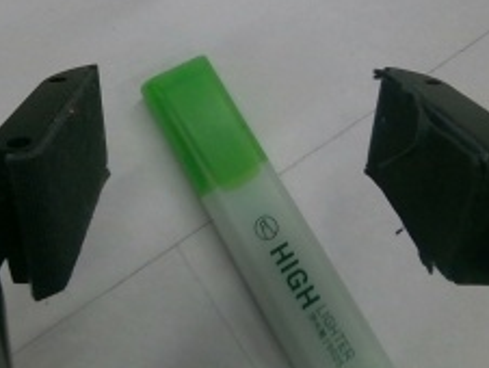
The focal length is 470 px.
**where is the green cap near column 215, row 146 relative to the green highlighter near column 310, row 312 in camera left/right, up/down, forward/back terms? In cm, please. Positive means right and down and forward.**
-2.7, -4.7, +0.7

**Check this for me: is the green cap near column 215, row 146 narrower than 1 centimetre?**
No

